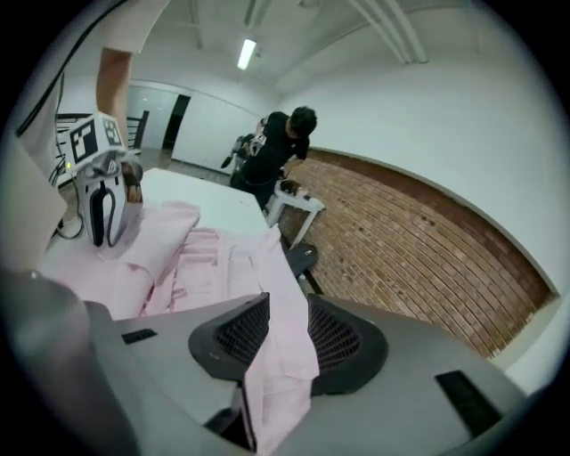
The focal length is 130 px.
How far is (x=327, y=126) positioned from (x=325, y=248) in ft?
5.112

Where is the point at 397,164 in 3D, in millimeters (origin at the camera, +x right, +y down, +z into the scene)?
(838, -508, 803)

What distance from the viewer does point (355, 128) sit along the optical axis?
1.126 meters

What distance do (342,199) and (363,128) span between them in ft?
2.545

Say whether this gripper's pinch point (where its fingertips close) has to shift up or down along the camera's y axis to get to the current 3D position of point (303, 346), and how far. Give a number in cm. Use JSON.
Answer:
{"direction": "down", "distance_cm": 14.1}

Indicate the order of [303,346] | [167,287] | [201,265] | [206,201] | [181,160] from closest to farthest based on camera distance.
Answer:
[167,287], [303,346], [201,265], [206,201], [181,160]

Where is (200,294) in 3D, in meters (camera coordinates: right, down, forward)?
(-0.150, 0.110, 0.195)

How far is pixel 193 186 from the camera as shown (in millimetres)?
542

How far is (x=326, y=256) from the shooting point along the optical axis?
1.404 metres

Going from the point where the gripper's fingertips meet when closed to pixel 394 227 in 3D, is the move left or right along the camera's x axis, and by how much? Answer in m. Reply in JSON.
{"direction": "right", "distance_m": 0.839}

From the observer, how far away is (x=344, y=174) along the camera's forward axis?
1361mm

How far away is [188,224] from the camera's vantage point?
12.31 inches

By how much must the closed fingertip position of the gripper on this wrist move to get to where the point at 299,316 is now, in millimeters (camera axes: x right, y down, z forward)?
(29, 114, 129)

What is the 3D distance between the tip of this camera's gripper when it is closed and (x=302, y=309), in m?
0.187

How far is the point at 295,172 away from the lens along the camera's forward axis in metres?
2.160

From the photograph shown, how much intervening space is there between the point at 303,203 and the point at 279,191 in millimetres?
289

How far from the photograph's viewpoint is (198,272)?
0.226 meters

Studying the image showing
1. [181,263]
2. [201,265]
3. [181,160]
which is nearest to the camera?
[181,263]

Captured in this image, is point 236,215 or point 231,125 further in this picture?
point 231,125

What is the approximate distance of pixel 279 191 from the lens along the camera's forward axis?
1359 millimetres

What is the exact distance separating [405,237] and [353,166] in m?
0.880

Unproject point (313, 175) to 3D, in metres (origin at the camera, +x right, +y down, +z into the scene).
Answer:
(0.353, -0.766, 1.764)

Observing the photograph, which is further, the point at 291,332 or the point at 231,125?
the point at 231,125

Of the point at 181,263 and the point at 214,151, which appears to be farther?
the point at 214,151

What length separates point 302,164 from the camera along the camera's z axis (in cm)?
202.7

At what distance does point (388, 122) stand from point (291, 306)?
5.042ft

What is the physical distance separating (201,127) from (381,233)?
15.553 feet
